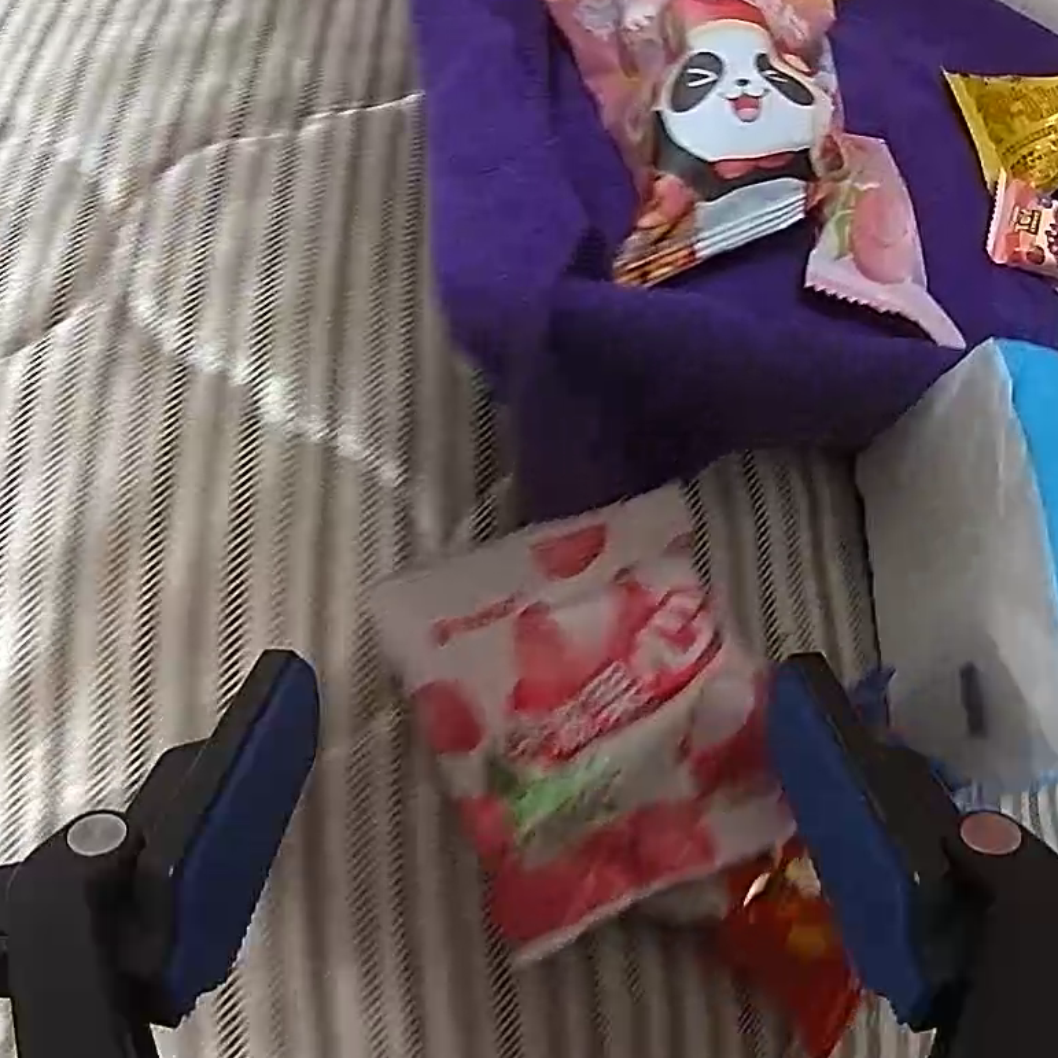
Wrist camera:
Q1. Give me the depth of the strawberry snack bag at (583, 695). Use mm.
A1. approximately 139 mm

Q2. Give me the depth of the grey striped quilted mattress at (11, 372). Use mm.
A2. approximately 146 mm

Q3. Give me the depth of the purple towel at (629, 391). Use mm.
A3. approximately 149 mm

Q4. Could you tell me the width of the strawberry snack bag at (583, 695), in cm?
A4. approximately 5.6 cm

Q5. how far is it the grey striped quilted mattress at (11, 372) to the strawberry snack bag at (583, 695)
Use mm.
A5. approximately 128 mm

